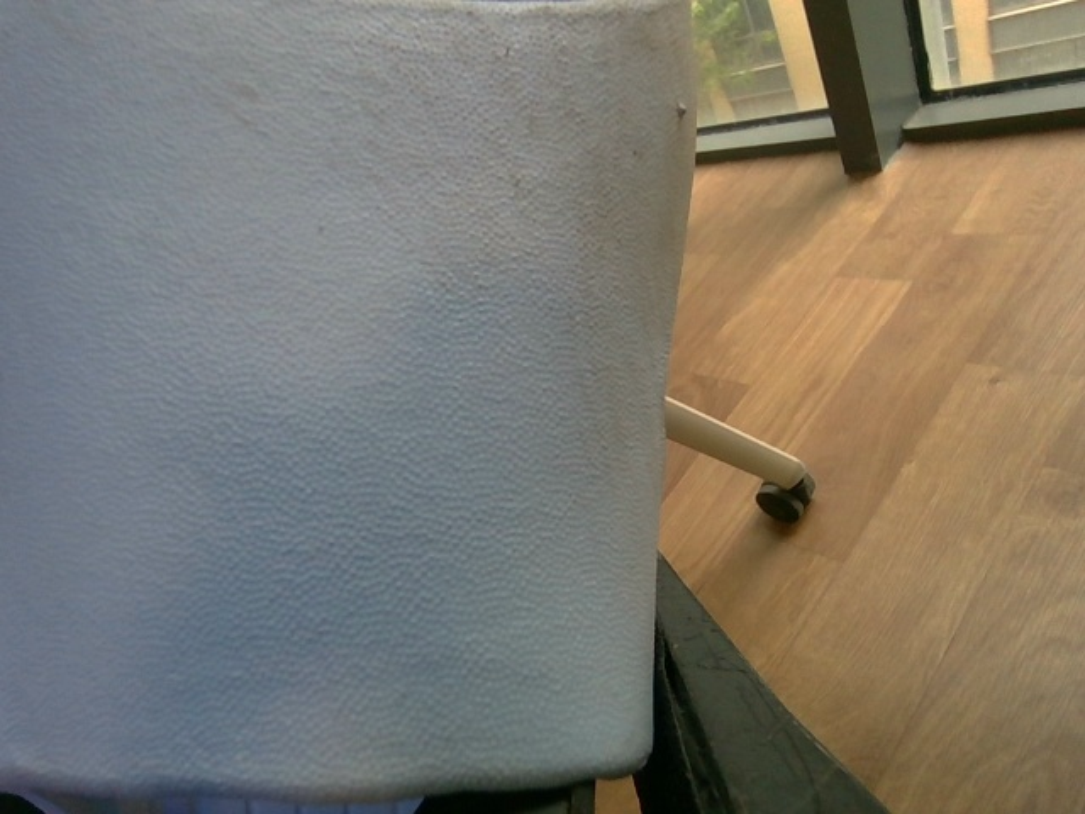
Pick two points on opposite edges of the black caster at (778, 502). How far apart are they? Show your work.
Physical span ≈ 5.3 cm
Endpoints: (759, 506), (811, 496)
Span in pixels = √((811 - 759)² + (506 - 496)²) = 53 px
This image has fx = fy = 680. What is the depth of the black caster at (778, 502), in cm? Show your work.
Distance from the camera = focal length × physical span / span in pixels = 680 × 5.3 / 53 = 68.0 cm
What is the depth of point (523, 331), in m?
0.06
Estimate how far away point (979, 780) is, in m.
0.50
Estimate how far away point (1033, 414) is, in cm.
68.7
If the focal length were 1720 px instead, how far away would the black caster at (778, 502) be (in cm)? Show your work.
Distance from the camera = focal length × physical span / span in pixels = 1720 × 5.3 / 53 = 172.0 cm
